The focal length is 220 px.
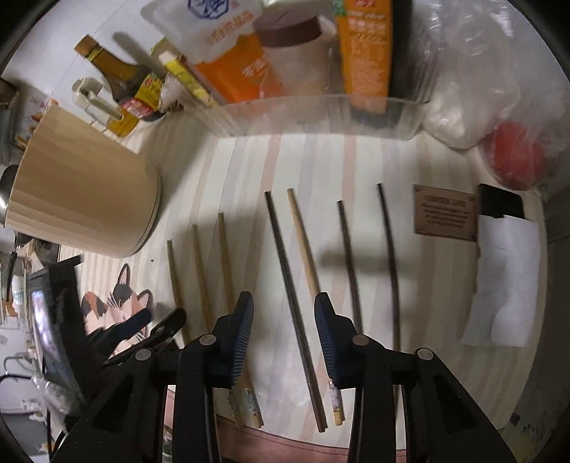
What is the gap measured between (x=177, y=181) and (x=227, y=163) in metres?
0.077

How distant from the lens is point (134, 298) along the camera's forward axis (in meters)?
0.244

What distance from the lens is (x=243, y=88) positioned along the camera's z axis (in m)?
0.186

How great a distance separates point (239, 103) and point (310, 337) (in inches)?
8.91

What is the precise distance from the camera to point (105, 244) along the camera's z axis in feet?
0.665

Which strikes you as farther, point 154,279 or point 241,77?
point 154,279

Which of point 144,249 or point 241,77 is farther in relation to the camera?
point 144,249

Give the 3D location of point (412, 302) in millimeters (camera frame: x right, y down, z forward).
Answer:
(108, 51, 161)

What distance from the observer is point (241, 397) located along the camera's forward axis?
183mm

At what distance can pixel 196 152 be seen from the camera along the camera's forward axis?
254 millimetres

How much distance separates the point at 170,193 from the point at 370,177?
0.778 feet

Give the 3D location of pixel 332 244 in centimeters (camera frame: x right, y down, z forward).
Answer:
(4.1, 0.2, 18.8)

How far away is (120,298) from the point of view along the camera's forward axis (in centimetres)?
25.4

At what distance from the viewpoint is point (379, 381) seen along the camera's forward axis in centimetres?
5.2

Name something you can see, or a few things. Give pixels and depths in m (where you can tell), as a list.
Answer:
- pale chopstick (303, 235): 0.197 m
- beige ribbed utensil holder (82, 185)
- plastic bag (499, 107)
- oil bottle (96, 100)
- sauce bottle (121, 78)
- brown label (445, 214): 0.164 m

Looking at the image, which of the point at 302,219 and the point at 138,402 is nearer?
the point at 138,402

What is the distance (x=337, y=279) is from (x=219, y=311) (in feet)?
0.390

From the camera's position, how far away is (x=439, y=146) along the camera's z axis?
0.173 metres
